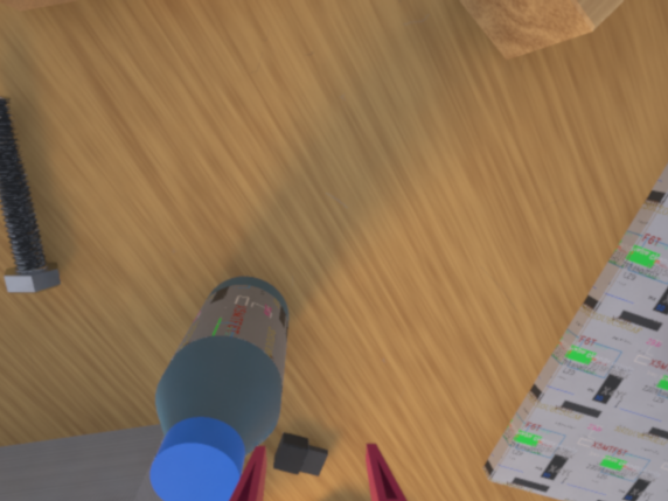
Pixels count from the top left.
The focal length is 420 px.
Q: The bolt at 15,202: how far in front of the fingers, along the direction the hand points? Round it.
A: Only counting the approach direction, the bolt at 15,202 is forward of the fingertip plane by 13 cm.
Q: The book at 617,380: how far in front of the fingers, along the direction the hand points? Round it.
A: Only counting the approach direction, the book at 617,380 is forward of the fingertip plane by 14 cm.
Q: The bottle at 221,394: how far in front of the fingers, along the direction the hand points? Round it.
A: Only counting the approach direction, the bottle at 221,394 is forward of the fingertip plane by 4 cm.
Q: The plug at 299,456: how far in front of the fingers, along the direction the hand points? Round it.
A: Only counting the approach direction, the plug at 299,456 is forward of the fingertip plane by 13 cm.
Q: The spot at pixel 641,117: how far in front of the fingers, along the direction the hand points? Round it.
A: Only counting the approach direction, the spot at pixel 641,117 is forward of the fingertip plane by 15 cm.
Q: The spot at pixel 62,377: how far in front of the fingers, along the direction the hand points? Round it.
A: Only counting the approach direction, the spot at pixel 62,377 is forward of the fingertip plane by 15 cm.
